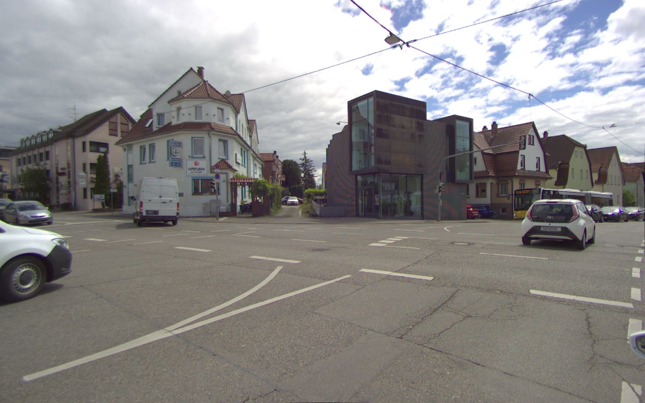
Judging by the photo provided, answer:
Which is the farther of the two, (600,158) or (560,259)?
(600,158)

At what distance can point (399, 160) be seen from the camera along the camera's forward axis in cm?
2742

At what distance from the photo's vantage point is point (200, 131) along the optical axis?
95.8 ft

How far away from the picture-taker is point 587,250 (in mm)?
8728

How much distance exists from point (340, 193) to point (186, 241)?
21476 mm

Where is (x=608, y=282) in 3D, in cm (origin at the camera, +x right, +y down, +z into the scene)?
(480, 129, 560)

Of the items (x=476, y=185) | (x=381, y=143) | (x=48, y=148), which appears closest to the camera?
(x=381, y=143)

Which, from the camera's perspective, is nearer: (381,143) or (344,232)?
(344,232)

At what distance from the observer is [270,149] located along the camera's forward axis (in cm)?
7185

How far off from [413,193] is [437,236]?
174 ft

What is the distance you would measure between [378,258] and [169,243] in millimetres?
6355

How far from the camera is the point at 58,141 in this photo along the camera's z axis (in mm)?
47366

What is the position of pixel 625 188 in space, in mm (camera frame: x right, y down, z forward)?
(54351, -2705, 59915)

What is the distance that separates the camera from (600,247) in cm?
936

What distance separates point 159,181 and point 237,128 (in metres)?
18.7

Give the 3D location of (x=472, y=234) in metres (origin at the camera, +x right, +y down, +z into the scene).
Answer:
(5.53, 1.10, 12.38)

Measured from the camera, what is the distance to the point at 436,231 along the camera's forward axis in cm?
1338

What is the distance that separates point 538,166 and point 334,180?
27517 mm

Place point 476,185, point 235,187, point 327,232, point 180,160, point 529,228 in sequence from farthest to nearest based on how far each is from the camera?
point 476,185
point 235,187
point 180,160
point 327,232
point 529,228

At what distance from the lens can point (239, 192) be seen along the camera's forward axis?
34.8m

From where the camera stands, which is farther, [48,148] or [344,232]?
[48,148]

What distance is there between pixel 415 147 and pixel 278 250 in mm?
22673

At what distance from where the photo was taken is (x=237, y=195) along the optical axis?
33713 millimetres
